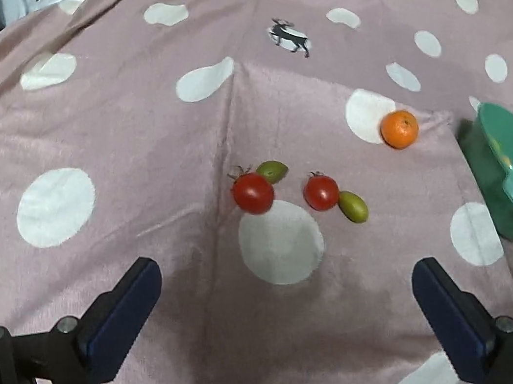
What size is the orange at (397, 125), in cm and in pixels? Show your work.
Actual span ~ 4.4 cm
Opposite edges: (391, 112), (408, 147)
Span in the image = sqrt((408 - 391)**2 + (147 - 112)**2) = 39 px
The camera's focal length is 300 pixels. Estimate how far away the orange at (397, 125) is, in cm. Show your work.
Distance = focal length * actual span / span in the image = 300 * 4.4 / 39 = 33.8 cm
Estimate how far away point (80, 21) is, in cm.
28.8
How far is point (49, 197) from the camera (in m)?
0.175
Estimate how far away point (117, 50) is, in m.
0.288
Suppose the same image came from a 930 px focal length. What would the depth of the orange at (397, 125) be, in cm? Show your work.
Distance = focal length * actual span / span in the image = 930 * 4.4 / 39 = 104.9 cm
